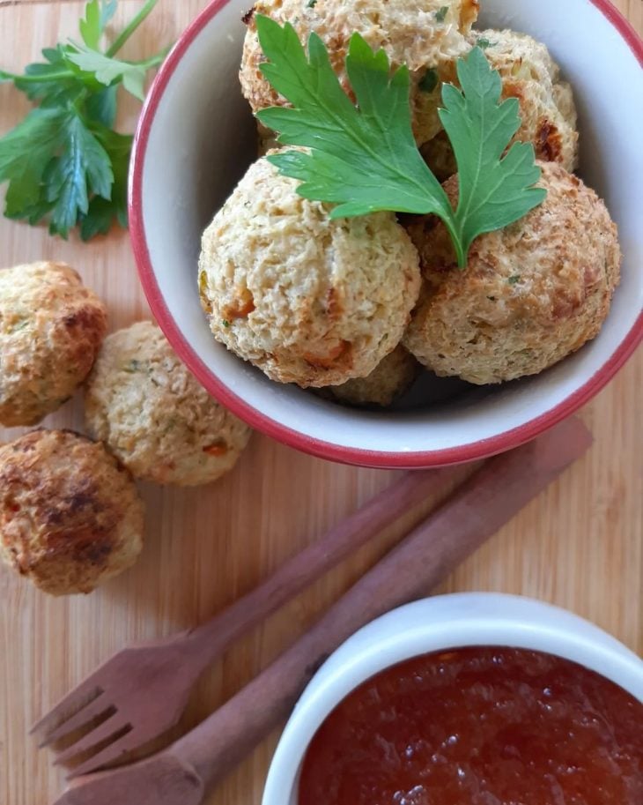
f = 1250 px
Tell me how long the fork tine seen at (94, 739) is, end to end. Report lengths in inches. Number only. 0.9
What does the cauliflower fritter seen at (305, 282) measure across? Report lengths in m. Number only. 0.045
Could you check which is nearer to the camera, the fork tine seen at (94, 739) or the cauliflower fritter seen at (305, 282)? cauliflower fritter
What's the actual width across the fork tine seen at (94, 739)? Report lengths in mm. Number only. 4
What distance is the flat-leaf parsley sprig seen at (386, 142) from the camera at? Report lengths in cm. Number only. 25.8
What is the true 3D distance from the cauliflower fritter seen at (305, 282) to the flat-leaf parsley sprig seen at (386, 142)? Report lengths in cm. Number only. 3.5
